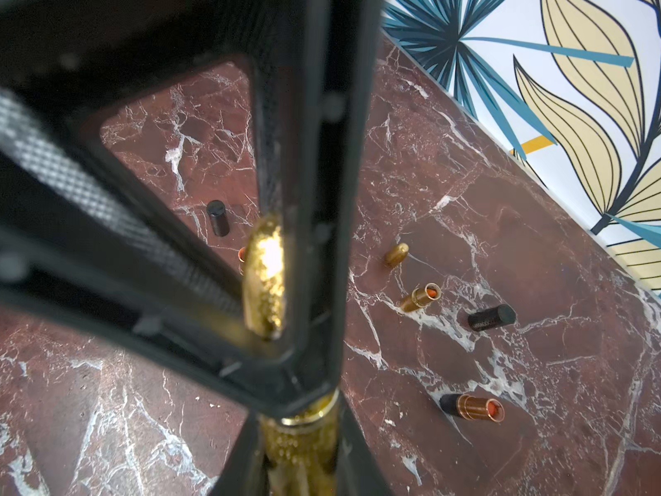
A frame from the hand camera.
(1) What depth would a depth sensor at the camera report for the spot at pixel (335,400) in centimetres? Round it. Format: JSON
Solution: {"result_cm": 6}
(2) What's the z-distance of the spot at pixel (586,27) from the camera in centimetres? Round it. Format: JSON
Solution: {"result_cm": 39}
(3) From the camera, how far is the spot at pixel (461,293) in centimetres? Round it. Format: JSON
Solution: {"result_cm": 37}
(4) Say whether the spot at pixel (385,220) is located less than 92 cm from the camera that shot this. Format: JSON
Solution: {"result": true}
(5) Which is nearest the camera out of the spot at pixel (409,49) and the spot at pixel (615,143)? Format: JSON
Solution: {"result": "spot at pixel (615,143)"}
